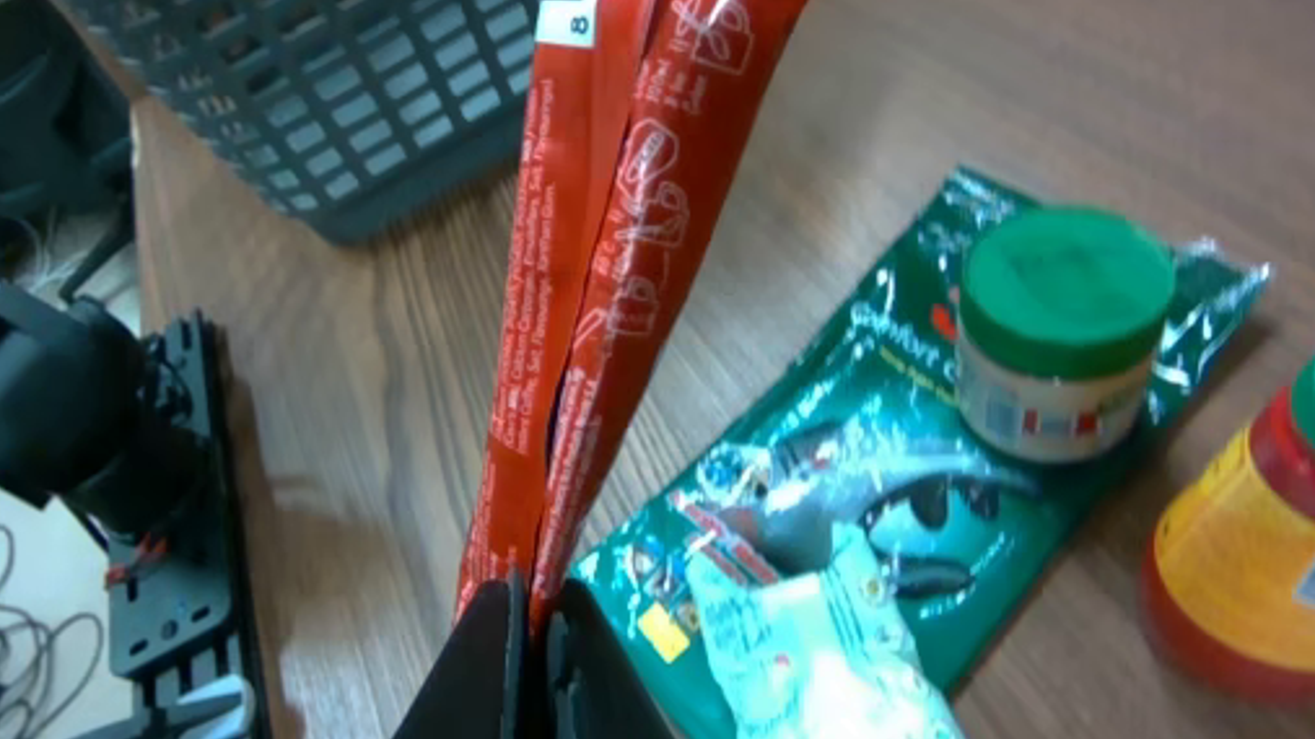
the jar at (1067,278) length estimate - 10 cm
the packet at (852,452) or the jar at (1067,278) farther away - The packet
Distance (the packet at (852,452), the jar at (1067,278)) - 11 cm
